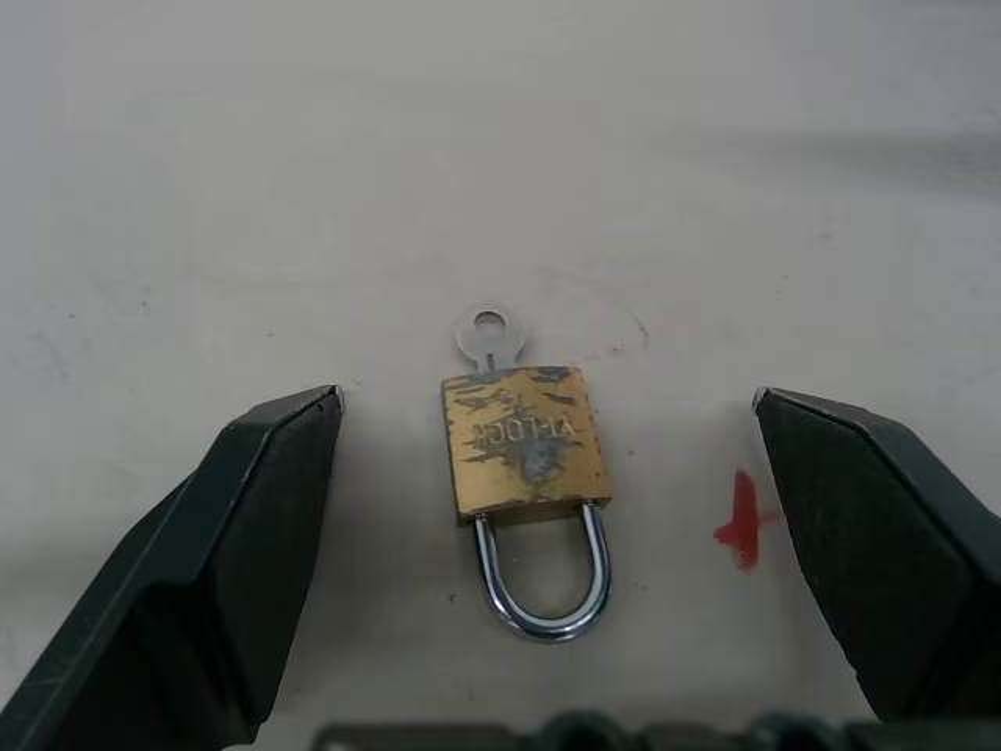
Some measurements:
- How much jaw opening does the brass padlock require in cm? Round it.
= 2
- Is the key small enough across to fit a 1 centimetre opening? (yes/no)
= no
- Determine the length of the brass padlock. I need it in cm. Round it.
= 6
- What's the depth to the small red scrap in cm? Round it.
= 10
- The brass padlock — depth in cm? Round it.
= 9
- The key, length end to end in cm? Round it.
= 6
